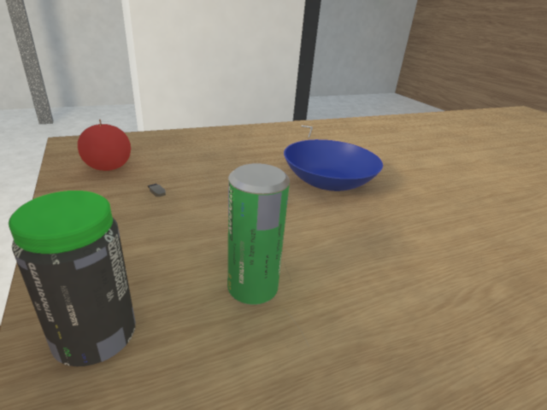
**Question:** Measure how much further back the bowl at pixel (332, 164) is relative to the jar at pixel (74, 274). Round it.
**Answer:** 16 in

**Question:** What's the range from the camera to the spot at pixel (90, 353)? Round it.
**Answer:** 11 in

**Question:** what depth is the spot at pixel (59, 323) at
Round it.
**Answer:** 10 in

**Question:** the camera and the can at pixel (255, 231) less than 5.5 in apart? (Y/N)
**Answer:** N

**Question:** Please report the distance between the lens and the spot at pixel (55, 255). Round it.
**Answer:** 9 in

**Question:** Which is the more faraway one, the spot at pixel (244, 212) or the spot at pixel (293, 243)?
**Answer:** The spot at pixel (293, 243)

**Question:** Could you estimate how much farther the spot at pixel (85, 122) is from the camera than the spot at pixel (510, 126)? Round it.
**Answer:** 60 in

